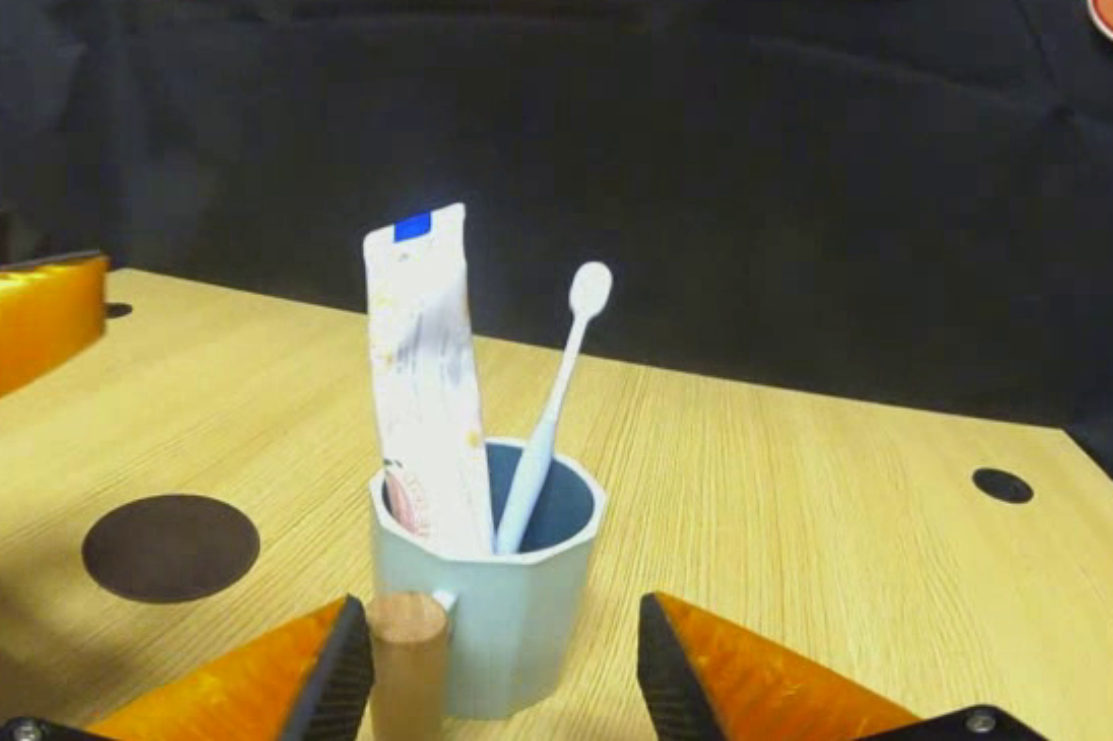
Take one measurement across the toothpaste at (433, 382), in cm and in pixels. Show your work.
True size ≈ 3.3 cm
Opposite edges: (375, 388), (476, 379)
Apparent size = √((476 - 375)² + (388 - 379)²) = 101 px
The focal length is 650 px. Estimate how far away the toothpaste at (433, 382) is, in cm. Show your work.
Depth = focal length · true size / apparent size = 650 · 3.3 / 101 = 21.2 cm
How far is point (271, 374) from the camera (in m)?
0.49
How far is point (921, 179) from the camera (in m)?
0.38
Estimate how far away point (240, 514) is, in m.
0.32
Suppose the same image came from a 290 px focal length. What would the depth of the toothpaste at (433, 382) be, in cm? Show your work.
Depth = focal length · true size / apparent size = 290 · 3.3 / 101 = 9.5 cm
